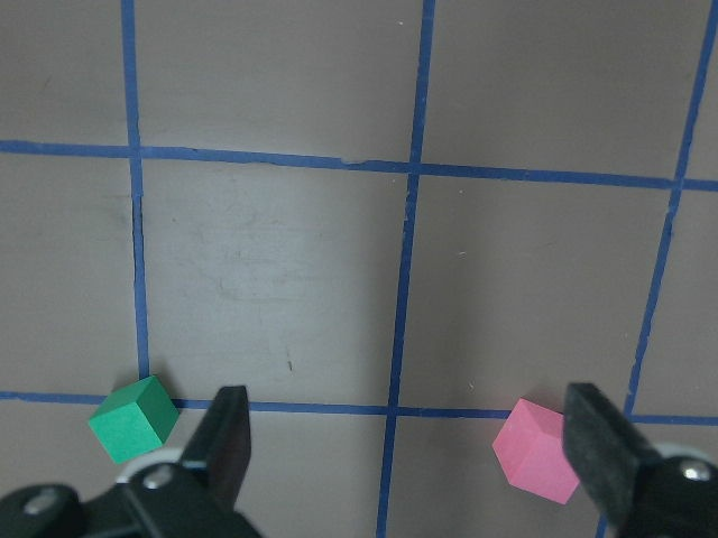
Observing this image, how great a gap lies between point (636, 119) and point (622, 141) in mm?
22

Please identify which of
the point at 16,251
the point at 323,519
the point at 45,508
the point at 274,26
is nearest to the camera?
the point at 45,508

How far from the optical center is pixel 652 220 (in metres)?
0.479

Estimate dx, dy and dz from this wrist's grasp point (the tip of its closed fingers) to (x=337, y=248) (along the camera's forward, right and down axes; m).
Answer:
(0.311, -0.039, -0.056)

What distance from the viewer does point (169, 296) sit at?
0.473 m

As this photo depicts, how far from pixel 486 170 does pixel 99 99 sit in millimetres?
329

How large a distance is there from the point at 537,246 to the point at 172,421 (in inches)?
14.68

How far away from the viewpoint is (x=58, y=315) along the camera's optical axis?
0.471 meters

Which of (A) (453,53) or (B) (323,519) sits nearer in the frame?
(A) (453,53)

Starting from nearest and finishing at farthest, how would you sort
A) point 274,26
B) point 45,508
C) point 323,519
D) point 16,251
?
1. point 45,508
2. point 274,26
3. point 16,251
4. point 323,519

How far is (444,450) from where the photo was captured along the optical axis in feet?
1.737

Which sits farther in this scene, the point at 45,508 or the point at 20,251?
the point at 20,251

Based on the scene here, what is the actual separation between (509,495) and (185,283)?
393 millimetres

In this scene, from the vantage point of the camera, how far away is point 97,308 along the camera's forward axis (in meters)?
0.472

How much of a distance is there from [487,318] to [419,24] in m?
0.266

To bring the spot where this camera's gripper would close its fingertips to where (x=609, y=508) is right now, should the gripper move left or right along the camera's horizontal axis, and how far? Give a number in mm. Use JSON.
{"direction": "right", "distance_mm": 42}

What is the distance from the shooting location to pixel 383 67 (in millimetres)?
433

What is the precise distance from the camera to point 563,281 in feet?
1.607

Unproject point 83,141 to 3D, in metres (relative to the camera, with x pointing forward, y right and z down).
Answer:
(0.436, -0.237, -0.105)

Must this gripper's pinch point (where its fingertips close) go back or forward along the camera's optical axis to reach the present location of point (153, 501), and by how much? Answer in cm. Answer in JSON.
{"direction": "back", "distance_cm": 6.7}

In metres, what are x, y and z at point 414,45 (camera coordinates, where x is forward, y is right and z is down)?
(0.430, 0.038, -0.182)

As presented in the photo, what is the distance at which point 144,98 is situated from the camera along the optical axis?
0.430 m

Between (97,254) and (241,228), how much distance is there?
129 millimetres

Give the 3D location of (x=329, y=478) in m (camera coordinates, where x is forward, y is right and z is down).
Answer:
(0.531, -0.039, 0.214)

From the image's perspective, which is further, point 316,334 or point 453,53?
point 316,334

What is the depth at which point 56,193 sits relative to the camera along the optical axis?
1.460 ft

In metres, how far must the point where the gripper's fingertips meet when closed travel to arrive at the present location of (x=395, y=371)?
0.351
